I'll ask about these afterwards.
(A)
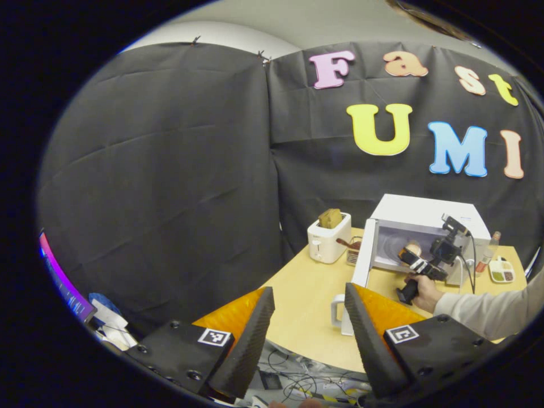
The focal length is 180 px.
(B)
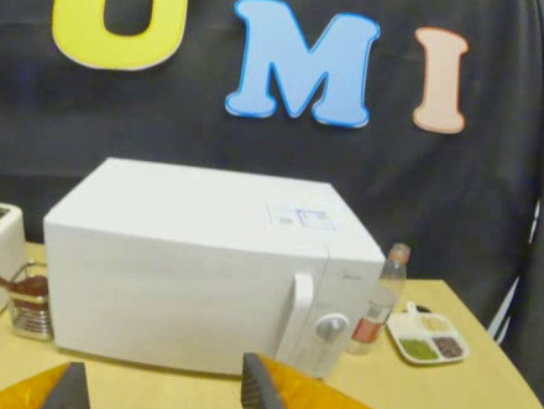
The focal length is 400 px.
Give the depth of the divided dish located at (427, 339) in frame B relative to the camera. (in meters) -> 0.728
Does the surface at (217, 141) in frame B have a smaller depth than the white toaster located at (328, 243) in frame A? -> no
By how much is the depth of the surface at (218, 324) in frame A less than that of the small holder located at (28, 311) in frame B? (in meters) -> 0.429
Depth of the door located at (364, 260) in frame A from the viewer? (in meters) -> 0.375
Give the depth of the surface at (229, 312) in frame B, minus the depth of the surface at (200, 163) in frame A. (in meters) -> -0.320
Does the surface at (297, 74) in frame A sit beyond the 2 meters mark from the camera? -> no
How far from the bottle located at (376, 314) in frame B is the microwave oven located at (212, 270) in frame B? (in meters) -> 0.327
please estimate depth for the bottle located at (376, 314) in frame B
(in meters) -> 0.644
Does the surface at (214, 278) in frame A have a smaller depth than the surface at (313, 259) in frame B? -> no
